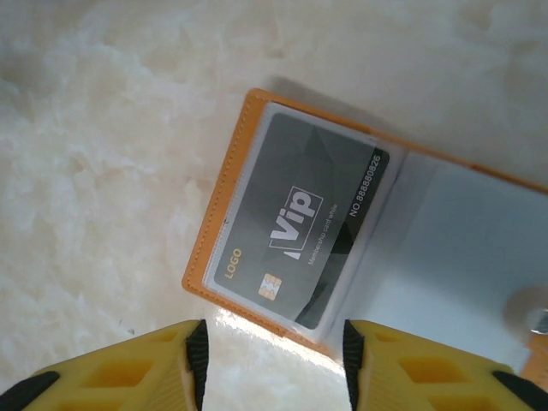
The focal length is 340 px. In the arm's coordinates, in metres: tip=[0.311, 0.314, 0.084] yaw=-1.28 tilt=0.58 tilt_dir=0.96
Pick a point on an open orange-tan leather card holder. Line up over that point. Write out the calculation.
Open orange-tan leather card holder: pixel (462, 257)
Going straight down, the gripper lands at: (325, 288)
Gap right in the image ≈ 0.052 m
Gap up in the image ≈ 0.017 m
Image right, in the arm's axes = (cos(yaw), sin(yaw)) = (cos(-1.28), sin(-1.28)) = (0.287, -0.958)
Image up, in the arm's axes = (-sin(yaw), cos(yaw)) = (0.958, 0.287)
Move = gap right × image right + gap up × image up = 0.052 × (0.287, -0.958) + 0.017 × (0.958, 0.287) = (0.031, -0.045) m
Target = tip + move = (0.311, 0.314) + (0.031, -0.045) = (0.342, 0.269) m
Distance to move = √(0.031² + (-0.045)²) = 0.055 m
Already lined up (within 0.02 m)? 0.055 ≥ 0.02, so no
